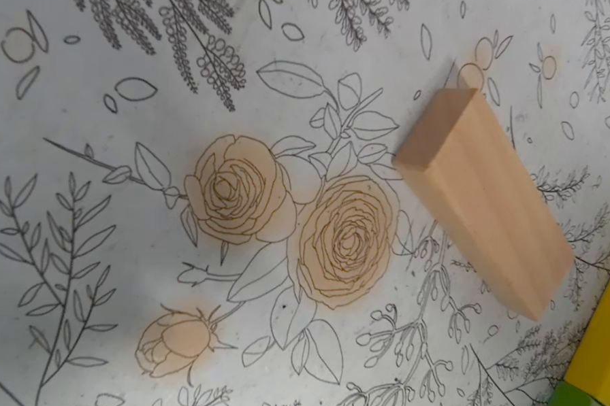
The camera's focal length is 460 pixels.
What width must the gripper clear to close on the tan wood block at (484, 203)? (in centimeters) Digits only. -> 3.5
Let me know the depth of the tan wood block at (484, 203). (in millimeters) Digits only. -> 145
